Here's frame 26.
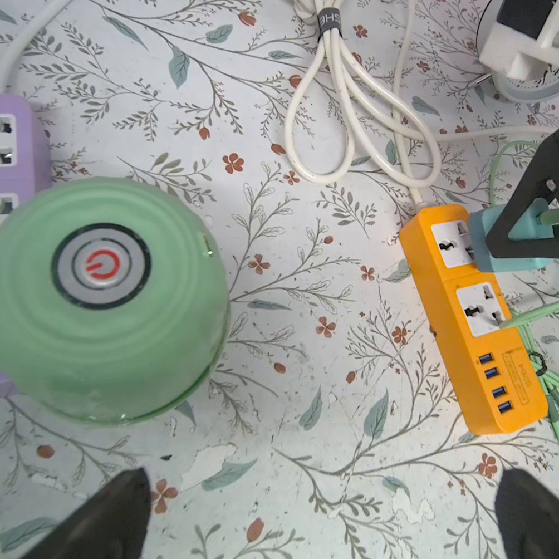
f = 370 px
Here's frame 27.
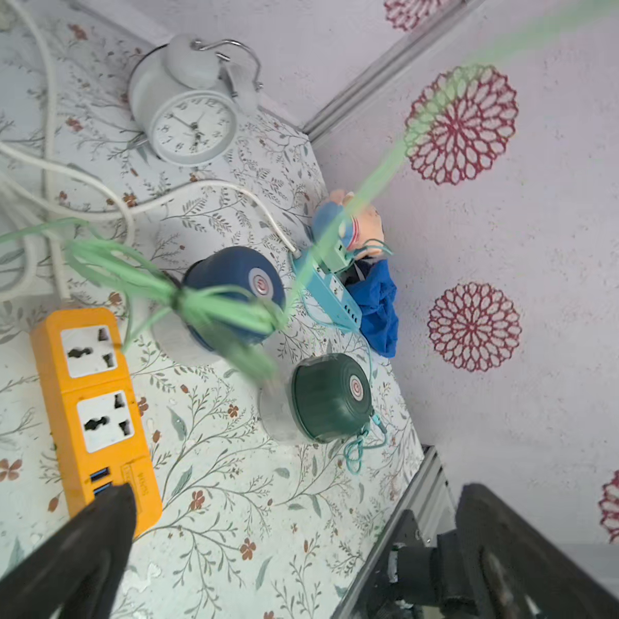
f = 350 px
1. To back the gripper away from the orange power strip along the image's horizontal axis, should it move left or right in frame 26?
left
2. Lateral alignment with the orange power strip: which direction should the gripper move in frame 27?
left
